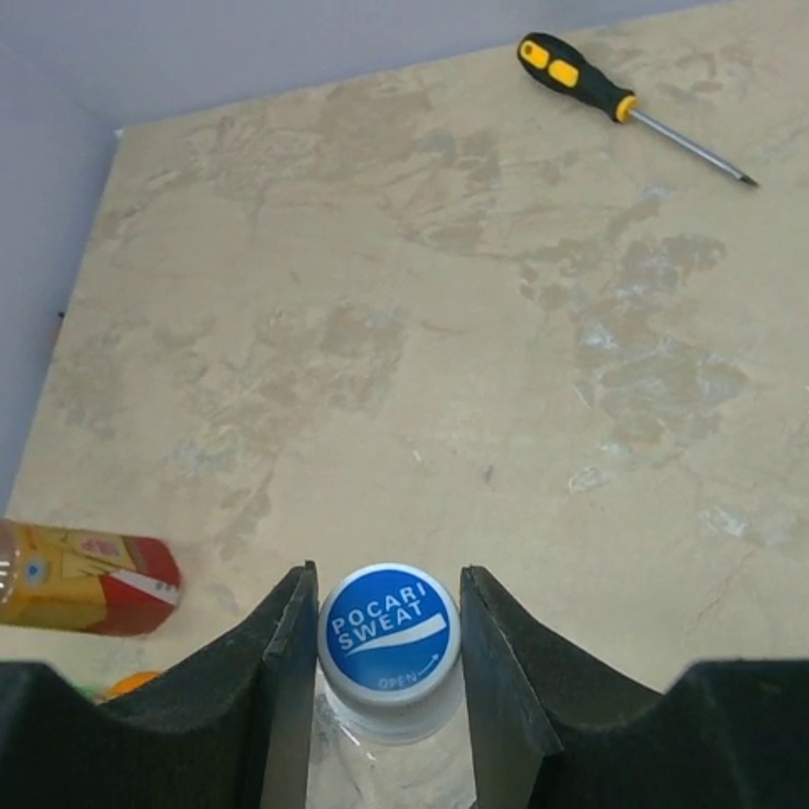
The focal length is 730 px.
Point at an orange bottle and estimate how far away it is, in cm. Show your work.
Pixel: (44, 577)
Opposite edges: (37, 625), (46, 526)
Size in pixels = √((46 - 37)² + (625 - 526)²) = 99 px
True size ≈ 6.2 cm
Distance from the camera = focal length × true size / size in pixels = 730 × 6.2 / 99 = 45.7 cm
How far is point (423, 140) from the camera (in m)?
0.57
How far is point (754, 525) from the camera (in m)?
0.38
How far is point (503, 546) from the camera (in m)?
0.44
